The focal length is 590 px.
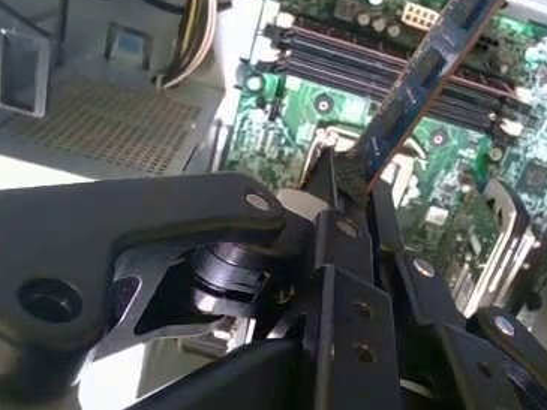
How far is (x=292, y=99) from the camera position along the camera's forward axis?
363 millimetres

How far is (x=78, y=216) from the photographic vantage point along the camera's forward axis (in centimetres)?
8.4

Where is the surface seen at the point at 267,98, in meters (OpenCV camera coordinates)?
(-0.003, -0.065, 0.363)

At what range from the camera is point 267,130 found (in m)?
0.372

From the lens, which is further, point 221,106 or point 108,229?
point 221,106

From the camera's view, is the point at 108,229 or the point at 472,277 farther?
the point at 472,277

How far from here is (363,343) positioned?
0.083m

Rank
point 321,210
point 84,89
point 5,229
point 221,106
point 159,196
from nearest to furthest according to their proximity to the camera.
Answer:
point 5,229 < point 159,196 < point 321,210 < point 84,89 < point 221,106

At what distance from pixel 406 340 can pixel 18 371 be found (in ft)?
0.208

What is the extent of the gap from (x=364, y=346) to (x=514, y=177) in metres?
0.326

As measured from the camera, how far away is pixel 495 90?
1.080 ft

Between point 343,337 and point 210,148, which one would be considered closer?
point 343,337

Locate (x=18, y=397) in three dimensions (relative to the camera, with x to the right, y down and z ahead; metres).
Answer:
(-0.028, 0.021, 0.067)

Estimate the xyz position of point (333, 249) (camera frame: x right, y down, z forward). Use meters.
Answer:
(0.012, 0.008, 0.113)

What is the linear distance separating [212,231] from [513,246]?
264 millimetres

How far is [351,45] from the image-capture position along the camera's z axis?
1.061 ft

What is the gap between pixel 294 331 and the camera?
95 millimetres

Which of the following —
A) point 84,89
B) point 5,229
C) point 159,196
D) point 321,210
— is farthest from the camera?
point 84,89

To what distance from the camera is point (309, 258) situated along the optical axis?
11.1 centimetres

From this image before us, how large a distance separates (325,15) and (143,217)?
0.896 feet

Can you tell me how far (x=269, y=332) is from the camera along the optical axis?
0.362 feet

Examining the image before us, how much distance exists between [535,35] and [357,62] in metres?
0.105

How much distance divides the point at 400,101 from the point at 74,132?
0.168 meters
